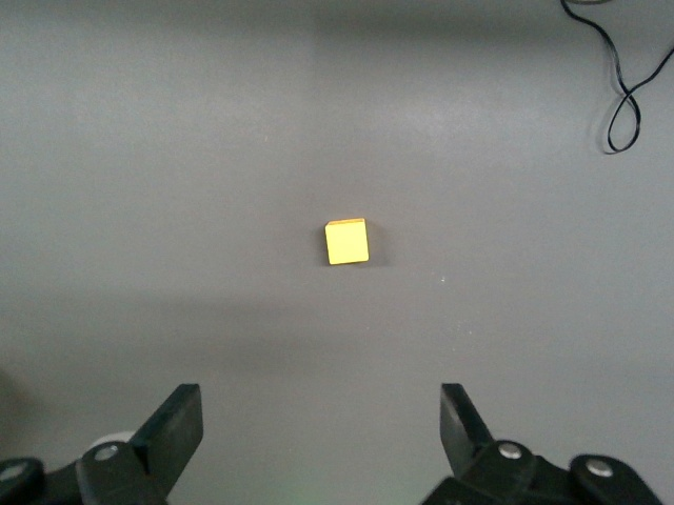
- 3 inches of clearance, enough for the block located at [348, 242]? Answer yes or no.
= Yes
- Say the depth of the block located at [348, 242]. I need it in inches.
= 20.4
